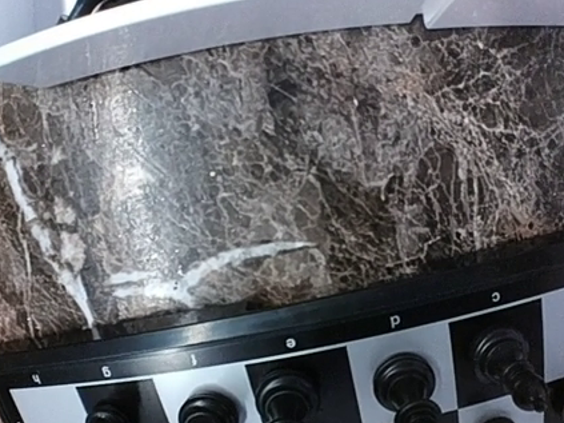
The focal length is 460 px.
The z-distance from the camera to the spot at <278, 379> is 12.9 cm.
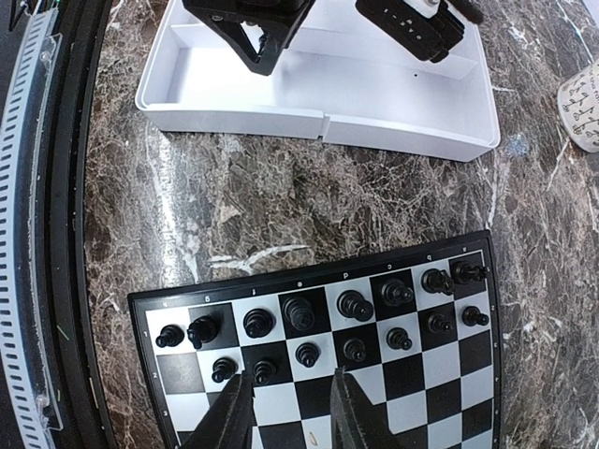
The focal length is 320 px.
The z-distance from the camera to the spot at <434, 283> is 20.0 cm.
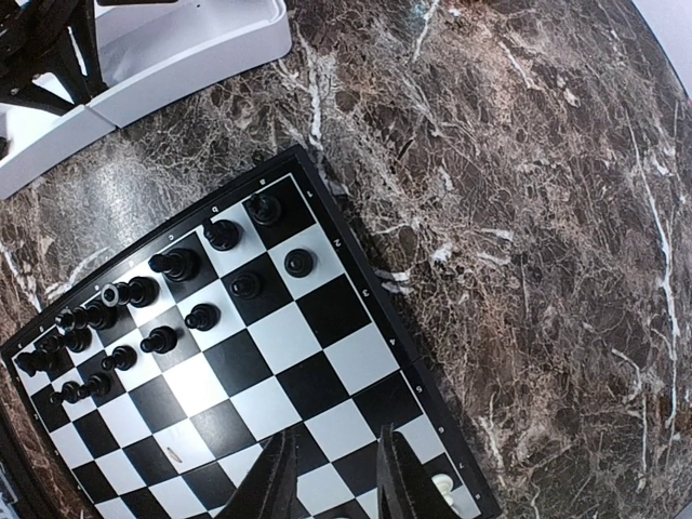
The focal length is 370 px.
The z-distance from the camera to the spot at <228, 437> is 20.0 cm.
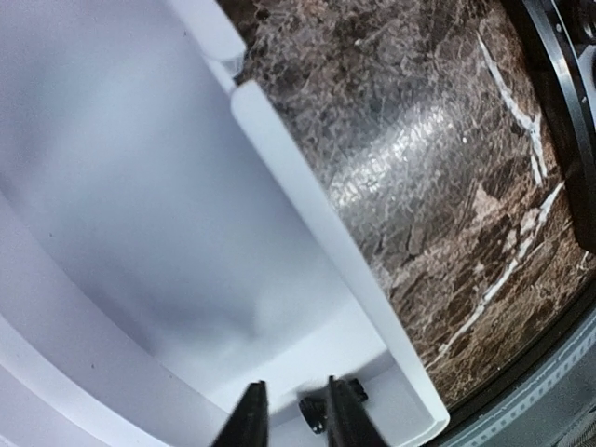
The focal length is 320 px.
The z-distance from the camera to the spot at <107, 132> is 7.5 cm.
